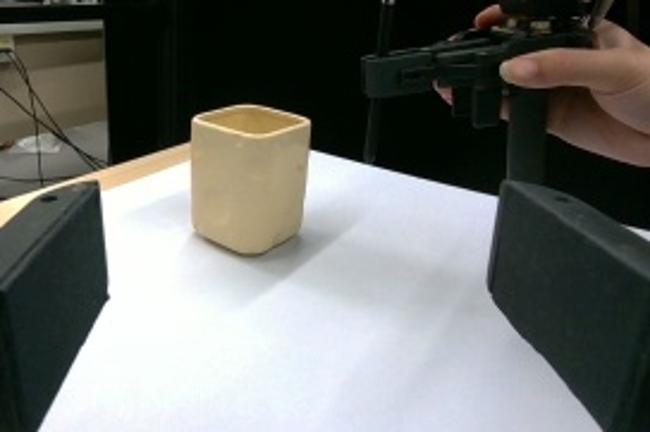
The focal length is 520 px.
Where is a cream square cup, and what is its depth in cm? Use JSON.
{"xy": [249, 137], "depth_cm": 40.1}
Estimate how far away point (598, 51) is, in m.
0.290
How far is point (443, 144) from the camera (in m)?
1.171
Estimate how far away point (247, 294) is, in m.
0.393
